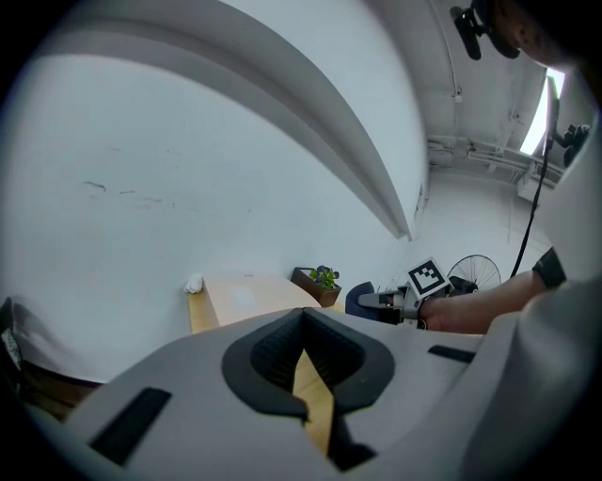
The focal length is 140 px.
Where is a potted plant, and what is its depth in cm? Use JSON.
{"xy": [318, 283], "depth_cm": 56.4}
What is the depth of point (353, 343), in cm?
6.1
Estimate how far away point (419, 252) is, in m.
2.191
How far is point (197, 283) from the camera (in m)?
0.366
